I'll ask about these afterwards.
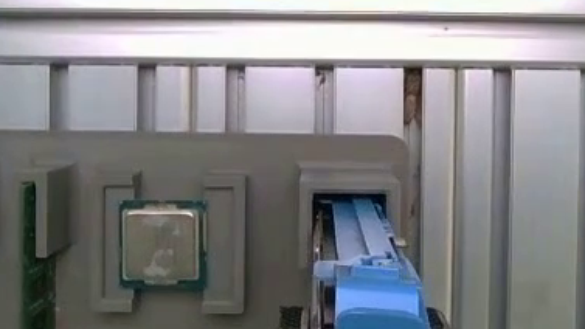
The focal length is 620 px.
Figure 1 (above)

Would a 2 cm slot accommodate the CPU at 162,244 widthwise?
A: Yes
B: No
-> B
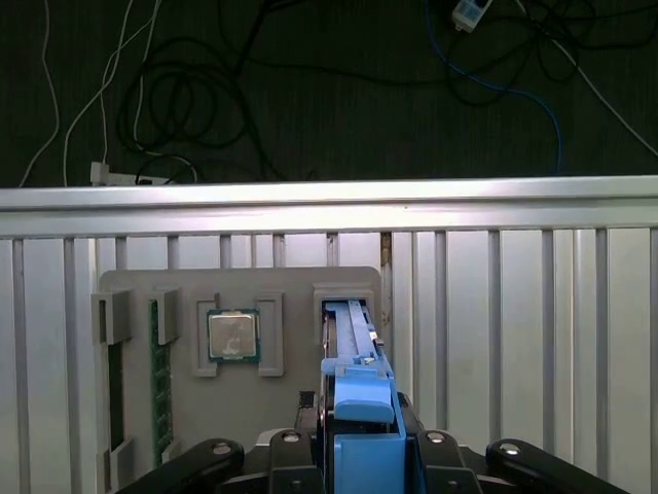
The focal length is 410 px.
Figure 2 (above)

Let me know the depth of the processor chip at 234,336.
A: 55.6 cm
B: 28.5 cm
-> B
